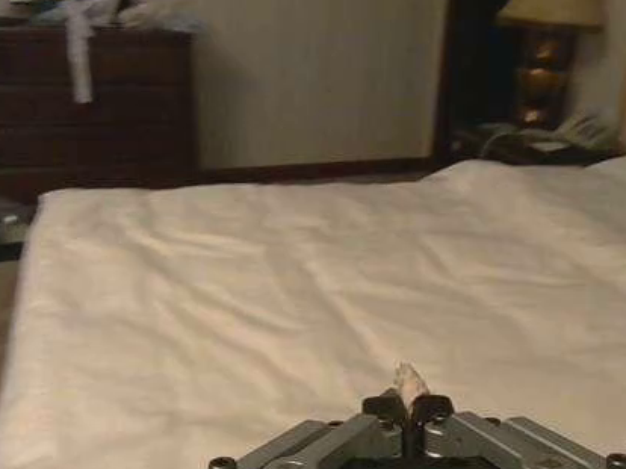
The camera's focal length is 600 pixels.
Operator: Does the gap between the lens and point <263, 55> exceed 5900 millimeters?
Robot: No.
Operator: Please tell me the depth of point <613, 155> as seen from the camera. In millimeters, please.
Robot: ~2208 millimeters.
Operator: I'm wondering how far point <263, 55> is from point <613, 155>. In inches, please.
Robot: ~79.9 inches.
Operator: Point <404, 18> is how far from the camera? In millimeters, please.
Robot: ~3655 millimeters.
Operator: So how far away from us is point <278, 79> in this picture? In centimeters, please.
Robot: ~355.0 centimeters.
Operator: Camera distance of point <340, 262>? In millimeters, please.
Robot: ~1218 millimeters.
